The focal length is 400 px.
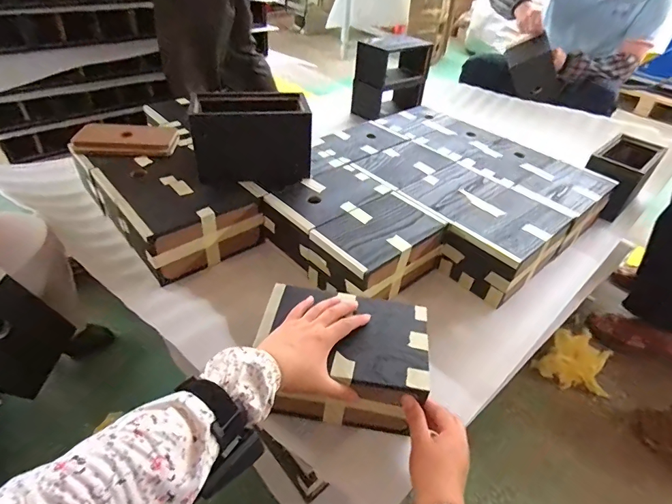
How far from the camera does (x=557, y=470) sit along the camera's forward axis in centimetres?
88.2

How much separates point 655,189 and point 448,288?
82.1cm

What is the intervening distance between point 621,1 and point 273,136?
5.070 ft

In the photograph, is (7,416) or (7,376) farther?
(7,416)

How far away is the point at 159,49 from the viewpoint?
4.625ft

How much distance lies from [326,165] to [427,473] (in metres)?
0.612

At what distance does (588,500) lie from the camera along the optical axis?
33.29 inches

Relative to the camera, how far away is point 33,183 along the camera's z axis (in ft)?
2.964

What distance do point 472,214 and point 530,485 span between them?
1.954 feet

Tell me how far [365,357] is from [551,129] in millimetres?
1207

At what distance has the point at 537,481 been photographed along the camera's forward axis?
85.5cm

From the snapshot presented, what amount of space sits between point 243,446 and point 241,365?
3.20 inches

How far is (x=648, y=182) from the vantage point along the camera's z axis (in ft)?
3.698

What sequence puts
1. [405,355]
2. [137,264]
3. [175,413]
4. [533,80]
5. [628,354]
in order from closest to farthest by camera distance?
1. [175,413]
2. [405,355]
3. [137,264]
4. [628,354]
5. [533,80]

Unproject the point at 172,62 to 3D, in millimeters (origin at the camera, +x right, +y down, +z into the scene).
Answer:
(-608, -704, 1474)

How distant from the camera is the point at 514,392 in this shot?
998 millimetres

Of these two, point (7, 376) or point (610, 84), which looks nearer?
point (7, 376)

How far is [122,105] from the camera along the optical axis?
1534mm

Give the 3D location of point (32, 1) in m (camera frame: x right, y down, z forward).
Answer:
(-0.932, -0.771, 1.220)

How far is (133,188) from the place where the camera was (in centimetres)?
76.4

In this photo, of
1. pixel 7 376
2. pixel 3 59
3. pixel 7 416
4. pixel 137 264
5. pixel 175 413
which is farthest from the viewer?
pixel 3 59

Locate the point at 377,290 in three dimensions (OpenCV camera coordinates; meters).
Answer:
(0.069, 0.065, 0.668)

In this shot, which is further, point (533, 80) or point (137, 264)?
point (533, 80)
